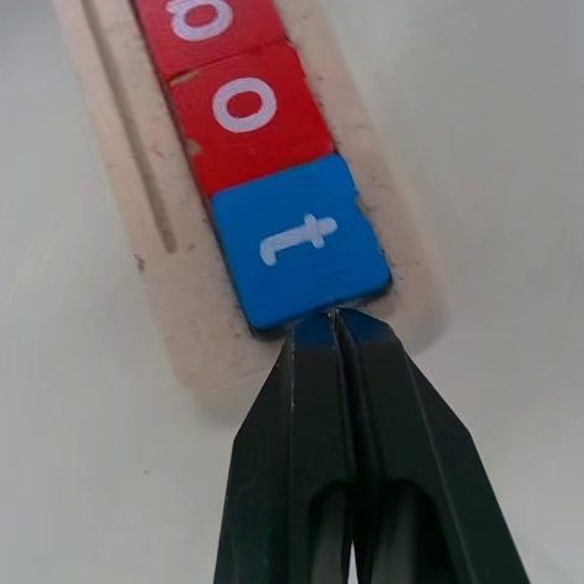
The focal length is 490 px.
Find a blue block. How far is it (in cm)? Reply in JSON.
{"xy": [298, 241], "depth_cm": 9.8}
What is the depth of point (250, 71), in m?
0.109
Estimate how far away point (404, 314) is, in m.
0.120
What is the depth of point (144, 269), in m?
0.103
